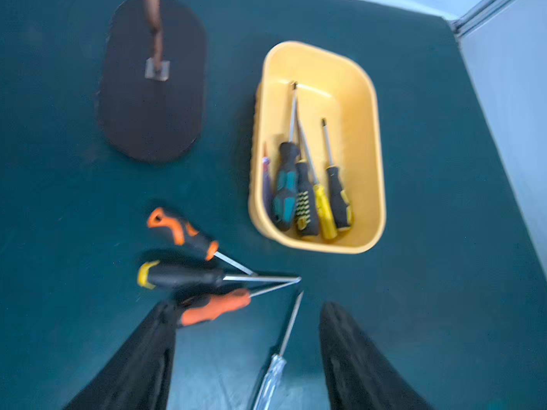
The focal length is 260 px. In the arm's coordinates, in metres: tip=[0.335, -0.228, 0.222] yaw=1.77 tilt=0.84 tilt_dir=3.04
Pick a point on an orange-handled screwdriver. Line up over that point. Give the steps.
Orange-handled screwdriver: at (202, 309)
Spot straight below the gripper: (193, 284)
Offset right in the image: about 0.009 m
Offset up in the image: about -0.021 m
Image right, in the arm's axes = (cos(yaw), sin(yaw)) = (cos(1.77), sin(1.77)) = (-0.198, 0.980)
Image up, in the arm's axes = (-sin(yaw), cos(yaw)) = (-0.980, -0.198)
Move = offset right * image right + offset up * image up = 0.009 * (-0.198, 0.980) + (-0.021) * (-0.980, -0.198) = (0.019, 0.013) m
New position = tip + move = (0.335, -0.228) + (0.019, 0.013) = (0.354, -0.215) m
Length of the move = sqrt(0.019^2 + 0.013^2) = 0.023 m
Already lined up (within 0.02 m)? 0.023 >= 0.02, so no
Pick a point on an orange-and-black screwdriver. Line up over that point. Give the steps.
Orange-and-black screwdriver: at (174, 225)
Spot straight below the gripper: (193, 284)
Offset right in the image: about -0.024 m
Offset up in the image: about 0.056 m
Image right, in the arm's axes = (cos(yaw), sin(yaw)) = (cos(1.77), sin(1.77)) = (-0.198, 0.980)
Image up, in the arm's axes = (-sin(yaw), cos(yaw)) = (-0.980, -0.198)
Move = offset right * image right + offset up * image up = -0.024 * (-0.198, 0.980) + 0.056 * (-0.980, -0.198) = (-0.050, -0.035) m
New position = tip + move = (0.335, -0.228) + (-0.050, -0.035) = (0.285, -0.263) m
Length of the move = sqrt((-0.050)^2 + (-0.035)^2) = 0.061 m
Already lined up (within 0.02 m)? 0.061 >= 0.02, so no
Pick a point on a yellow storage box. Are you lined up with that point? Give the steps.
Yellow storage box: at (336, 94)
Spot straight below the gripper: (193, 284)
Offset right in the image: about 0.200 m
Offset up in the image: about 0.249 m
Image right, in the arm's axes = (cos(yaw), sin(yaw)) = (cos(1.77), sin(1.77)) = (-0.198, 0.980)
Image up, in the arm's axes = (-sin(yaw), cos(yaw)) = (-0.980, -0.198)
Move = offset right * image right + offset up * image up = 0.200 * (-0.198, 0.980) + 0.249 * (-0.980, -0.198) = (-0.284, 0.147) m
New position = tip + move = (0.335, -0.228) + (-0.284, 0.147) = (0.051, -0.081) m
Length of the move = sqrt((-0.284)^2 + 0.147^2) = 0.320 m
Lined up (within 0.02 m)? 0.320 >= 0.02, so no
